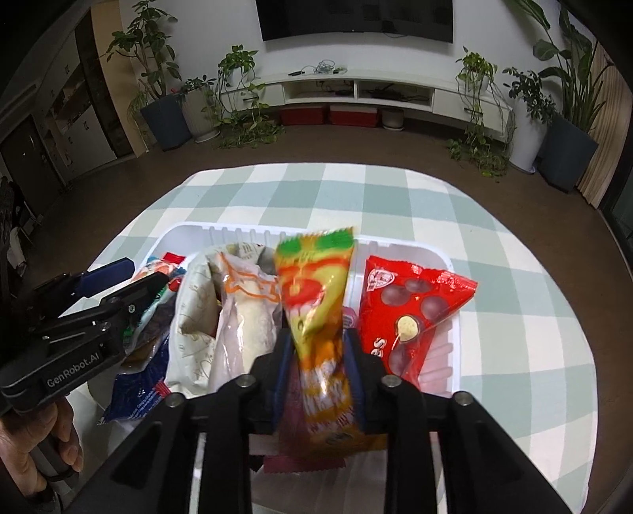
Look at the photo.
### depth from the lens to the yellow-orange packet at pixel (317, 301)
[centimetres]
Roughly 10.2cm from the viewpoint.

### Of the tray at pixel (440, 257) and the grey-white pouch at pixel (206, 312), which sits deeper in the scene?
The tray is the more distant one.

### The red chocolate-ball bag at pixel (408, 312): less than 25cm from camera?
yes

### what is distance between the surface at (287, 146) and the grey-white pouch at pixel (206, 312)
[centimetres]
About 151.7cm, straight-line.

